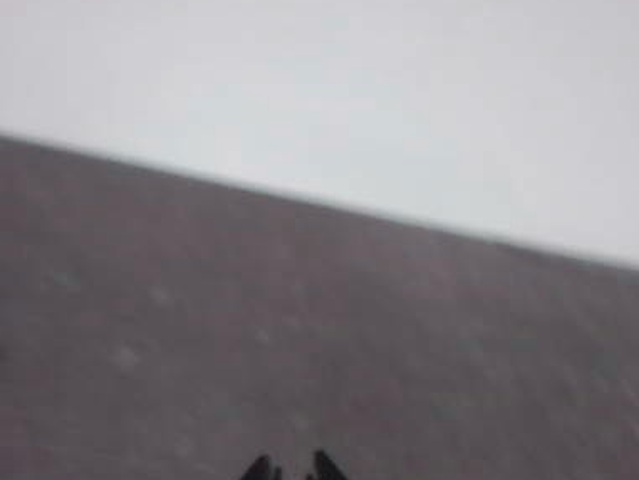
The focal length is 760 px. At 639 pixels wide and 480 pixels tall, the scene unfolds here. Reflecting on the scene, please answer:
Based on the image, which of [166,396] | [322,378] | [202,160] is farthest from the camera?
[202,160]

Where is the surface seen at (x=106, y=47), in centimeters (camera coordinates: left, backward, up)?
(18.7, -67.9, 16.8)

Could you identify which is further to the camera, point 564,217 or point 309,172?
point 564,217

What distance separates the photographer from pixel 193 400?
48.9cm

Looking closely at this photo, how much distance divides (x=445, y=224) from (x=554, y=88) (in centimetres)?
16.7

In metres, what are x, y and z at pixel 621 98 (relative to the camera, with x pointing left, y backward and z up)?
(-0.292, -0.768, 0.136)

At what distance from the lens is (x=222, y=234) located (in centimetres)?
68.0

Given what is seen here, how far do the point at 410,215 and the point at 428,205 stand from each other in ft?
0.070

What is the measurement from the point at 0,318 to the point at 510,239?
53.7 cm

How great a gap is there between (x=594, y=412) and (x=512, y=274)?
0.662ft

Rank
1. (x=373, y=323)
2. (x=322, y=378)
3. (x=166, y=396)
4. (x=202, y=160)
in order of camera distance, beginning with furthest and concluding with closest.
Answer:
(x=202, y=160), (x=373, y=323), (x=322, y=378), (x=166, y=396)

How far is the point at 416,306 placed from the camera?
26.62 inches

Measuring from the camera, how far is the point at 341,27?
0.699m

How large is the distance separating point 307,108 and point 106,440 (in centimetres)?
39.6

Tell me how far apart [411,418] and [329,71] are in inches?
13.29

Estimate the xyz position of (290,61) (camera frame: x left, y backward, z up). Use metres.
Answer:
(0.026, -0.707, 0.162)

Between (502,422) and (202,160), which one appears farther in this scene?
(202,160)

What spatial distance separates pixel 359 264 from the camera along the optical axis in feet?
2.330

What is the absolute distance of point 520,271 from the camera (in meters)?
0.804

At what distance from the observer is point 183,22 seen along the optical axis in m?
0.678

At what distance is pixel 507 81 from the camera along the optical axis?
0.744m

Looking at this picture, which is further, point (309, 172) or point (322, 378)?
point (309, 172)

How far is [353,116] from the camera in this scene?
740 millimetres
